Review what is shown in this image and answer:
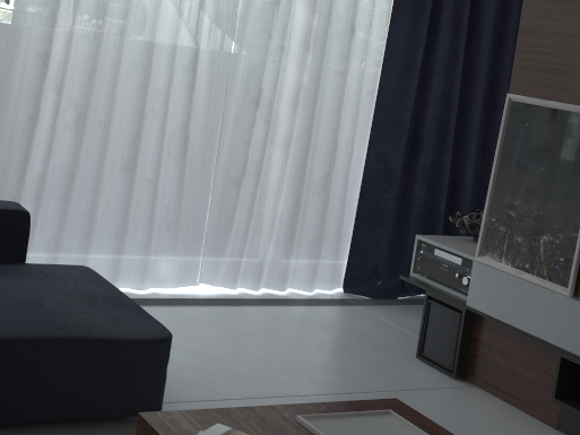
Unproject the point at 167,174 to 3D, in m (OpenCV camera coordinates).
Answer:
(-0.58, -0.20, 4.79)

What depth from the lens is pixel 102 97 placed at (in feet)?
14.8

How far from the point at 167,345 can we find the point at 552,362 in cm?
155

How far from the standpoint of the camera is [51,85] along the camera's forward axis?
4.37m

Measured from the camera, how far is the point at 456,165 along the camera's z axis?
5.72 meters

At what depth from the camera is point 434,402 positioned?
13.3ft

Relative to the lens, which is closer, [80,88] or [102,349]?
[102,349]

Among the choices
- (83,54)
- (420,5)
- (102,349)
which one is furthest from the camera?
(420,5)

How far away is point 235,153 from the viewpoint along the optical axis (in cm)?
494

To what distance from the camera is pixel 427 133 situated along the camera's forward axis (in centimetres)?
552

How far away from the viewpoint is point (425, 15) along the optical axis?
17.4 feet

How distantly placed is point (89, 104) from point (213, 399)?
59.4 inches

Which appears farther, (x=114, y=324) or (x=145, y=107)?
(x=145, y=107)

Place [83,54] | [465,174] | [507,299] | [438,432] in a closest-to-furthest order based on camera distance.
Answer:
[438,432] < [507,299] < [83,54] < [465,174]

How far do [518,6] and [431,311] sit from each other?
2.07m

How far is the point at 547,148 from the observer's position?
400cm

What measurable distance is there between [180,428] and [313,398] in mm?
1435

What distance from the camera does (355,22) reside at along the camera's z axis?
200 inches

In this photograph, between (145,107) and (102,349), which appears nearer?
(102,349)

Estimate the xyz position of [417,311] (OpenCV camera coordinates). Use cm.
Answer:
(65, 47, 539)

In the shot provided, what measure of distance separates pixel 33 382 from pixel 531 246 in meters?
2.00

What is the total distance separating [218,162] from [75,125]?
78 centimetres

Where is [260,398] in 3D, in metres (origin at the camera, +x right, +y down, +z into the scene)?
(-0.11, 0.64, 3.76)
